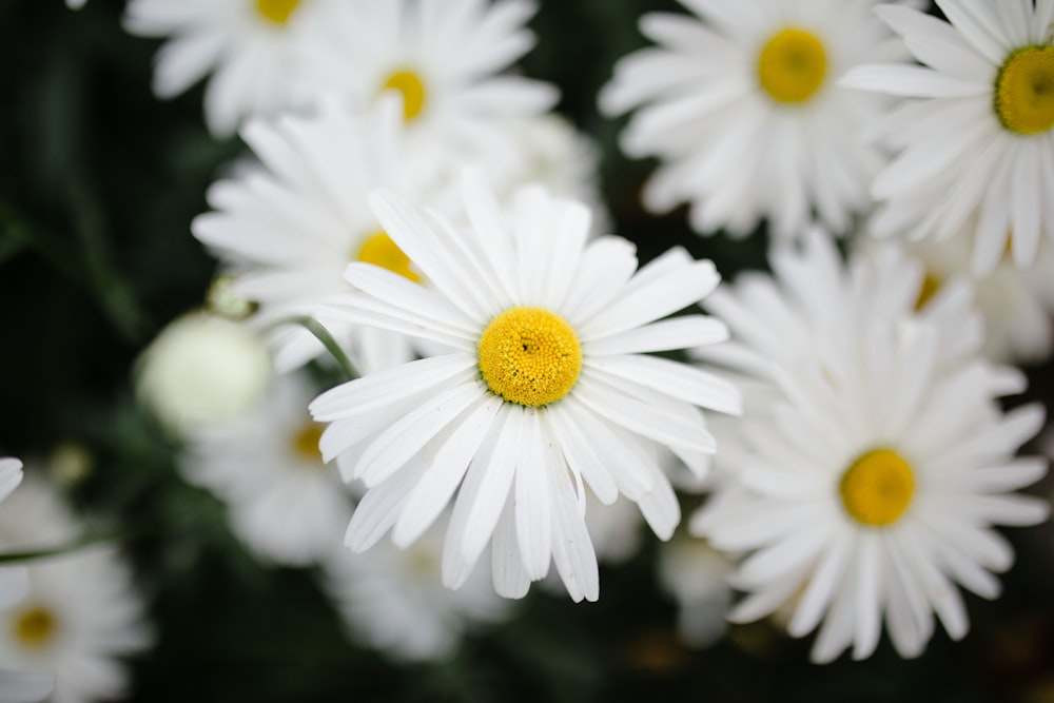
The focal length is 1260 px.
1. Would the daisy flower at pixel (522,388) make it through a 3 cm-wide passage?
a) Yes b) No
b
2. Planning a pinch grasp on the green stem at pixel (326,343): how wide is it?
0.2 cm
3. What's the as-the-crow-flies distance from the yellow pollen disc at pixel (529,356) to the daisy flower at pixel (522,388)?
0.5 cm
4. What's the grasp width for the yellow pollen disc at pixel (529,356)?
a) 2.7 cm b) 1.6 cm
b
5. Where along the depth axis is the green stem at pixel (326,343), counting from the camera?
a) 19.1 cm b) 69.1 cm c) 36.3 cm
a
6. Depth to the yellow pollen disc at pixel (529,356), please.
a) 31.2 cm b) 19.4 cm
b
